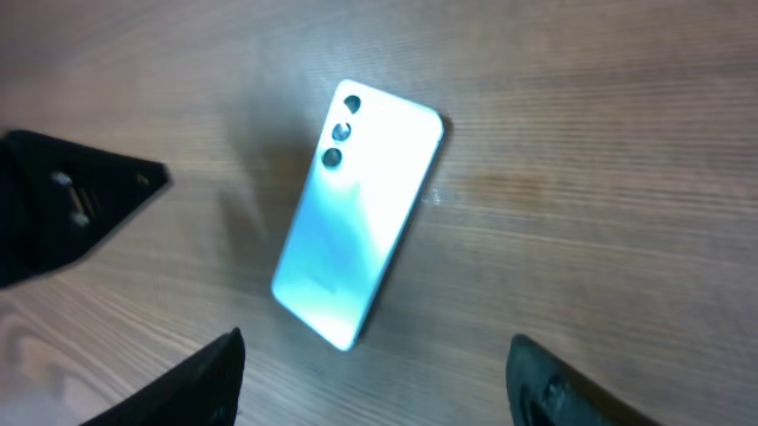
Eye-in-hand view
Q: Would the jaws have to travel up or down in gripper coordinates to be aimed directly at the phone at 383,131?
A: Up
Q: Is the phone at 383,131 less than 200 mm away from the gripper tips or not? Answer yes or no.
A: Yes
